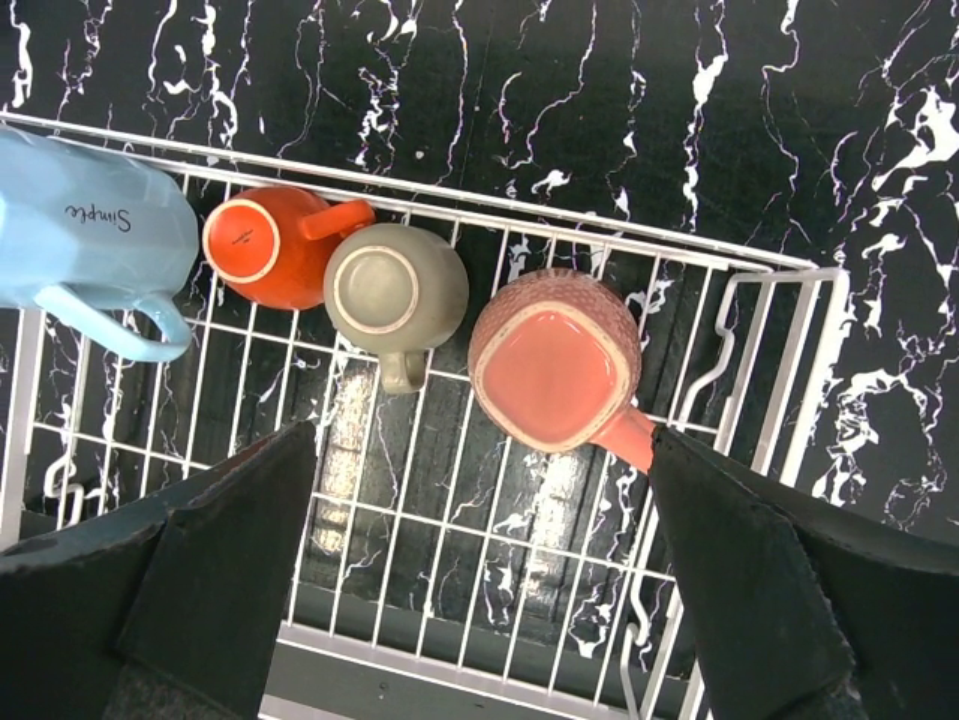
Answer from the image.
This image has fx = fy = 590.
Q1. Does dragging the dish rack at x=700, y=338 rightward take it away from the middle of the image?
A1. yes

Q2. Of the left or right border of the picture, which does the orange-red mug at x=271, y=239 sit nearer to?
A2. left

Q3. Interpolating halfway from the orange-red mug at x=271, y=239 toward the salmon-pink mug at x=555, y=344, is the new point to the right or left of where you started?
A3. right

